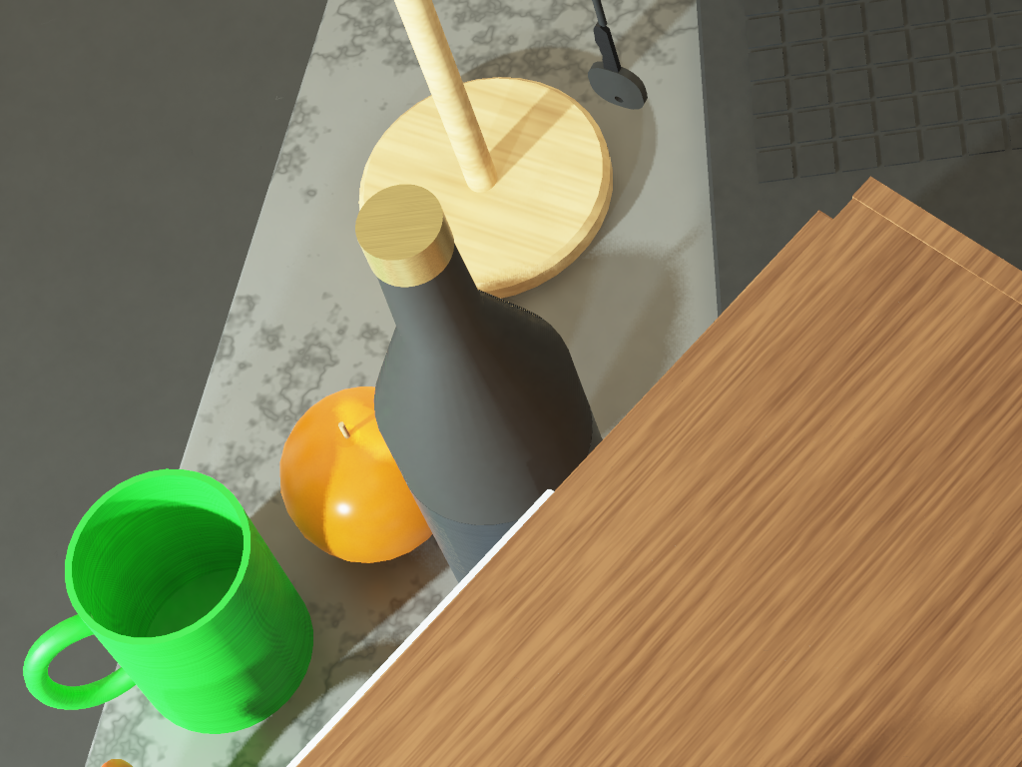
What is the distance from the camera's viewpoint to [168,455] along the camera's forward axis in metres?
2.023

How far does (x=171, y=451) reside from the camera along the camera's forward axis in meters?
2.024

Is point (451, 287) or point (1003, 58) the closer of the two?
point (451, 287)

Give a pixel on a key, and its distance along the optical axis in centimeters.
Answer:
(614,76), 109.1 centimeters

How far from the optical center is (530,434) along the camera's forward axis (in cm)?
95.6

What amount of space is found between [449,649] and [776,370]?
0.434ft

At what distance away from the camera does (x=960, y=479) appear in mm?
785

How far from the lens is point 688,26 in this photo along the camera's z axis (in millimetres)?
1274

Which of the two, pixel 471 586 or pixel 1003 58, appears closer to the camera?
pixel 471 586

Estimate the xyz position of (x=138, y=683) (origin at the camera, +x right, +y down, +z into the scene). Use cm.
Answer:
(-15.7, 12.6, 111.6)

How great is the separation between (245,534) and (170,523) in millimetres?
68

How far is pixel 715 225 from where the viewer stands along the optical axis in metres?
1.202

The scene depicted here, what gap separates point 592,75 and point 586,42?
186 millimetres

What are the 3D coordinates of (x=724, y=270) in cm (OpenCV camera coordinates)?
(9.5, -5.1, 118.9)

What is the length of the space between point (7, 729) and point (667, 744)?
1.252m

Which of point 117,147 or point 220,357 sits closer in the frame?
point 220,357

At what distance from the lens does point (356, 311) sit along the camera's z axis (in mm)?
1233

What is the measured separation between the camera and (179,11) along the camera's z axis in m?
2.238
